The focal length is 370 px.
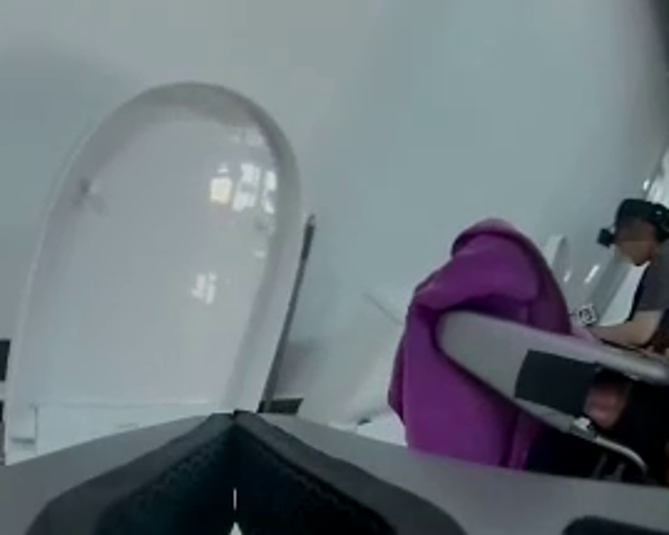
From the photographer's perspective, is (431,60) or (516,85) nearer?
(431,60)

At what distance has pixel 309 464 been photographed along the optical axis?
8.5 centimetres

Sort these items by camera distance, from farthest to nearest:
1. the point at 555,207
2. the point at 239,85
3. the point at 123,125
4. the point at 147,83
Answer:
the point at 555,207
the point at 239,85
the point at 147,83
the point at 123,125

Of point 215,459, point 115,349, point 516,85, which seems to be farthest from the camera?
point 516,85

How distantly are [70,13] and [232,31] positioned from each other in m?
0.326

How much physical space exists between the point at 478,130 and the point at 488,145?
0.322 feet

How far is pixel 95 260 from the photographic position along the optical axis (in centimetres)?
43.2

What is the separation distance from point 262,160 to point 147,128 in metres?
0.182

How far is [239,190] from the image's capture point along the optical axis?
21.18 inches

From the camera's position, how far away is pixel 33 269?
0.350m

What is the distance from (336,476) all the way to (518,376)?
101mm

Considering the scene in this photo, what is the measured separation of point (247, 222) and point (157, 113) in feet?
0.712

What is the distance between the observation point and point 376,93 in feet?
3.110

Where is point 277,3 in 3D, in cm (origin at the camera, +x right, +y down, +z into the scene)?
(-9.5, -56.1, 69.0)

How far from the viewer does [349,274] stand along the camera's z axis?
1.219m

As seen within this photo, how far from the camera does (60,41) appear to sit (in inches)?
19.11

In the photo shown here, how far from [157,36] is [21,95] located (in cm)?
29.2

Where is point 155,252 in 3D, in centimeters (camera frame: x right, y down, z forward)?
(-25.0, -1.8, 49.1)

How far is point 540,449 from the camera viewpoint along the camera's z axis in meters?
0.153

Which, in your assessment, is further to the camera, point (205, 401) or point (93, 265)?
point (205, 401)

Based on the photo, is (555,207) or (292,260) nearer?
(292,260)

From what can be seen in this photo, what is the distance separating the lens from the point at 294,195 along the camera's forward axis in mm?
579

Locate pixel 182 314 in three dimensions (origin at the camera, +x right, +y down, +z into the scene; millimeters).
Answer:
(-234, 79, 560)
